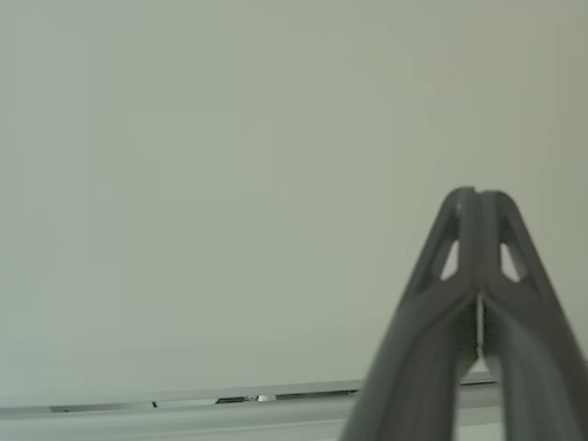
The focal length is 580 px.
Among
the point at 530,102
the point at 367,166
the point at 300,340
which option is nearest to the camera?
the point at 530,102

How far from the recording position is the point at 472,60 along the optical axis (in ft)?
2.145

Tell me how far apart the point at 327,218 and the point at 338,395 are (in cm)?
34.4

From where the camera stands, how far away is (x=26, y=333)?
1.020m

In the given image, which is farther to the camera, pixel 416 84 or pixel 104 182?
pixel 104 182

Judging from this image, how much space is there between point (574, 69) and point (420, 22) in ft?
0.657

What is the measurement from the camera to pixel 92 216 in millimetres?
865

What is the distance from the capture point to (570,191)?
2.422 feet

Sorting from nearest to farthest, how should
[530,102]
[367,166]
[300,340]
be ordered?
[530,102]
[367,166]
[300,340]

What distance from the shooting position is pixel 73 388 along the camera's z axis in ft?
3.585

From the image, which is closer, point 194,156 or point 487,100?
point 487,100

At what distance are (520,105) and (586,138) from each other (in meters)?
0.105

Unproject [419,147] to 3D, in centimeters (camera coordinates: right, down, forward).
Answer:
(15.9, -9.3, 73.4)

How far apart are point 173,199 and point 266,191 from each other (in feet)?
0.392

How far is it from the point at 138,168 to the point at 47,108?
4.75 inches

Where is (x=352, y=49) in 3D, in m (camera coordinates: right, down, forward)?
(0.065, -0.199, 0.671)

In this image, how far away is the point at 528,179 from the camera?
0.737m

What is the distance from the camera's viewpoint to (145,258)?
900mm

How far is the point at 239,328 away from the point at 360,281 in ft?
0.680

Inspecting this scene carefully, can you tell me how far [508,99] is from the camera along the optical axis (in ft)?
2.215

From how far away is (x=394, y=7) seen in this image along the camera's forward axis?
63.4 cm

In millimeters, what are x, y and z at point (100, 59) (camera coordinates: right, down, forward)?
(-215, -186, 723)

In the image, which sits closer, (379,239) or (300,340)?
(379,239)
